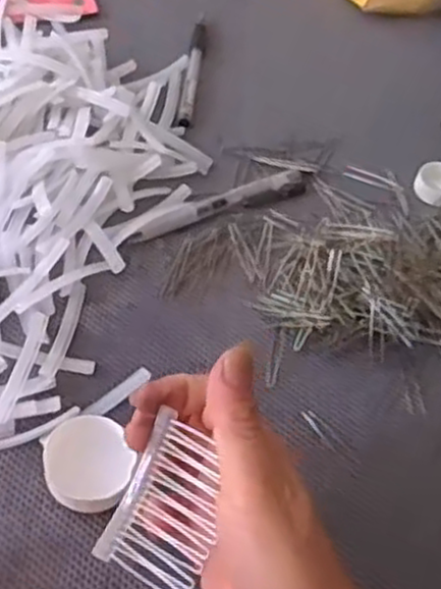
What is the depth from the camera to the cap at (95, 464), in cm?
36.5
